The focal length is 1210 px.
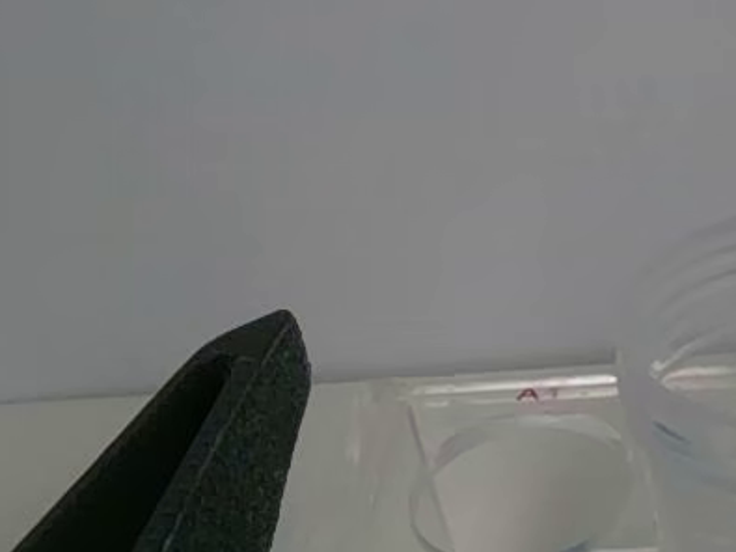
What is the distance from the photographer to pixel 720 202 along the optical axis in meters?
0.263

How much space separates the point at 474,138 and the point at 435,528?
85 millimetres

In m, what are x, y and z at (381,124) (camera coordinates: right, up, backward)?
(0.004, 0.033, -0.273)

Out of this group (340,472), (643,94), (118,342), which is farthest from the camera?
(118,342)

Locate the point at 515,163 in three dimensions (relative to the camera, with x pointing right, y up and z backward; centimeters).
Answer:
(3.3, 2.5, -27.0)

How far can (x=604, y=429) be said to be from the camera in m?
0.273

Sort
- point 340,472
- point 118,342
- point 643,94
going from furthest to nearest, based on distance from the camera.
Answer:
1. point 118,342
2. point 340,472
3. point 643,94

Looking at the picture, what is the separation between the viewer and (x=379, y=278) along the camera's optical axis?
0.976 ft

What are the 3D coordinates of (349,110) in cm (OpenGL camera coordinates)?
(-0.2, 3.5, -27.3)

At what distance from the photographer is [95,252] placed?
31.1 centimetres

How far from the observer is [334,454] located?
30.5 cm

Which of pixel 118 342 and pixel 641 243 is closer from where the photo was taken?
pixel 641 243

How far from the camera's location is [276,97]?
275 mm

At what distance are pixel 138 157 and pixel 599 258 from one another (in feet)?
0.344

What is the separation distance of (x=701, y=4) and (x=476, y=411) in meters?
0.109

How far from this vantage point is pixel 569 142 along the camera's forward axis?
10.37 inches

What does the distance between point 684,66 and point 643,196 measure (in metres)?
0.033

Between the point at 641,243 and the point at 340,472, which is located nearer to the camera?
the point at 641,243

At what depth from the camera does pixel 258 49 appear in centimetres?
26.9

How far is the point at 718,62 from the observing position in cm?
24.4

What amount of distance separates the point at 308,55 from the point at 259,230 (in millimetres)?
48
